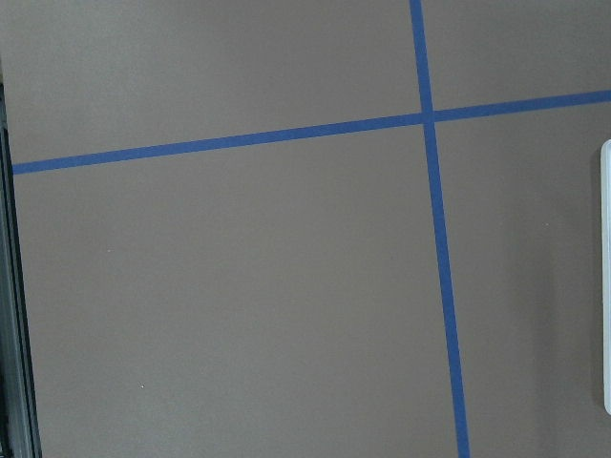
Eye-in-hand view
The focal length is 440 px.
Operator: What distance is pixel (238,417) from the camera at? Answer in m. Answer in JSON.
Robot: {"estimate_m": 0.411}
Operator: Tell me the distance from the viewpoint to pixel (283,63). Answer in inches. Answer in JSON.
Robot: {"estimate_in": 16.0}
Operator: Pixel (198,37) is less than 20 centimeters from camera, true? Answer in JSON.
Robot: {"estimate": false}
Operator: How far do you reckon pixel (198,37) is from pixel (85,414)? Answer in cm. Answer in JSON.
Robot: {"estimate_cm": 37.3}
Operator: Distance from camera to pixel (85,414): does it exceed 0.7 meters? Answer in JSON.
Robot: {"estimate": false}
